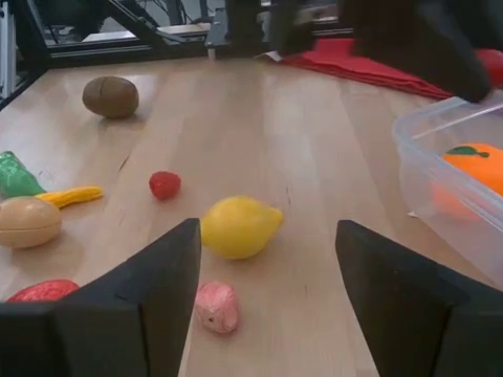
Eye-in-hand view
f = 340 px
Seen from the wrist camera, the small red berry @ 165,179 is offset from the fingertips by 73 millimeters to the left.
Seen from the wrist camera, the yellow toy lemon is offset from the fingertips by 7 millimeters to the left.
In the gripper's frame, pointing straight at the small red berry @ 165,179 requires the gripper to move down.
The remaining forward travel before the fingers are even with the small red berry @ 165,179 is 187 millimeters.
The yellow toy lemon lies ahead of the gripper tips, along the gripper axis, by 107 millimeters.
